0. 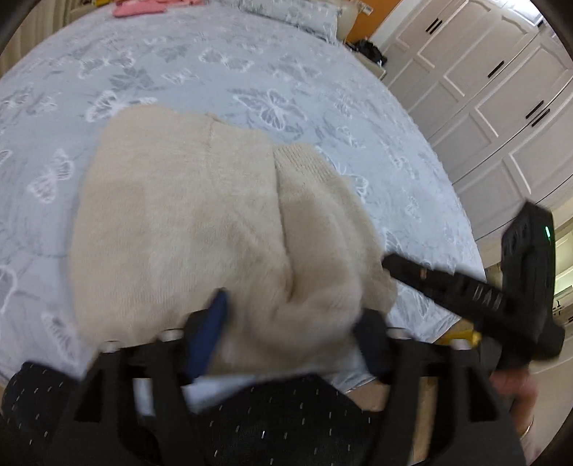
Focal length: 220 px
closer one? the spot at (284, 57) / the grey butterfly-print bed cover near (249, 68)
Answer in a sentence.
Of the spot at (284, 57) and the grey butterfly-print bed cover near (249, 68), the lower depth value goes to the grey butterfly-print bed cover near (249, 68).
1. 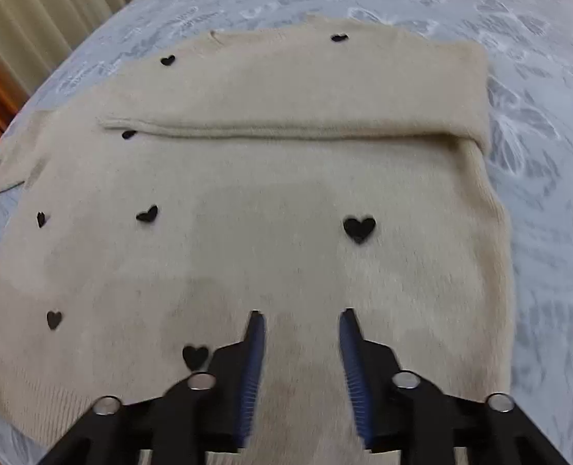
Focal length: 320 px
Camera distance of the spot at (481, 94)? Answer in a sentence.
The distance between the lens and the spot at (481, 94) is 22.4 cm.
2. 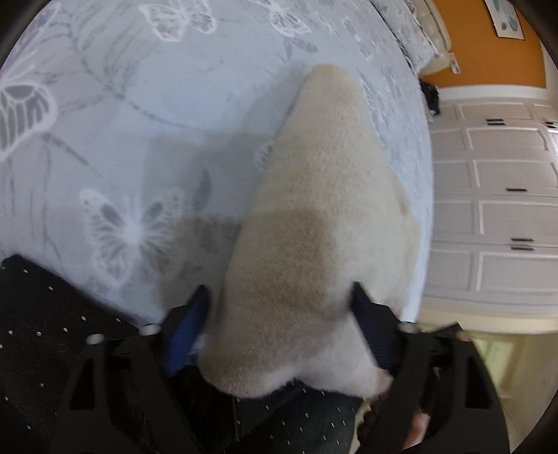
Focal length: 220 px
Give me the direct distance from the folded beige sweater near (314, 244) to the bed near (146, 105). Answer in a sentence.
The segment joining the folded beige sweater near (314, 244) and the bed near (146, 105) has a length of 12.8 cm.
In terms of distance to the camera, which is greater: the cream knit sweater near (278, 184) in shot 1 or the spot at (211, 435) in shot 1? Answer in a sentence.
When the cream knit sweater near (278, 184) in shot 1 and the spot at (211, 435) in shot 1 are compared by camera distance, the farther is the cream knit sweater near (278, 184) in shot 1.
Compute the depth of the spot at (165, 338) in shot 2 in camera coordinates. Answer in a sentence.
The camera is separated from the spot at (165, 338) in shot 2 by 6.6 cm.
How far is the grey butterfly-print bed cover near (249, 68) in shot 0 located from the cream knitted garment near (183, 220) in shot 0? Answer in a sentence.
The segment joining the grey butterfly-print bed cover near (249, 68) in shot 0 and the cream knitted garment near (183, 220) in shot 0 has a length of 42.3 cm.
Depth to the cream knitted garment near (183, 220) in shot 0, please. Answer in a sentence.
The depth at the cream knitted garment near (183, 220) in shot 0 is 18.5 cm.
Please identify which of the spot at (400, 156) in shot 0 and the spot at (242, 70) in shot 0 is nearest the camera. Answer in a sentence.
Between the spot at (242, 70) in shot 0 and the spot at (400, 156) in shot 0, the nearer to the camera turns out to be the spot at (242, 70) in shot 0.
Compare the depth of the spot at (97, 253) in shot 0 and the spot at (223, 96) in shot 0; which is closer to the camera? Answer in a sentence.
Between the spot at (97, 253) in shot 0 and the spot at (223, 96) in shot 0, the one that comes first in depth is the spot at (97, 253) in shot 0.
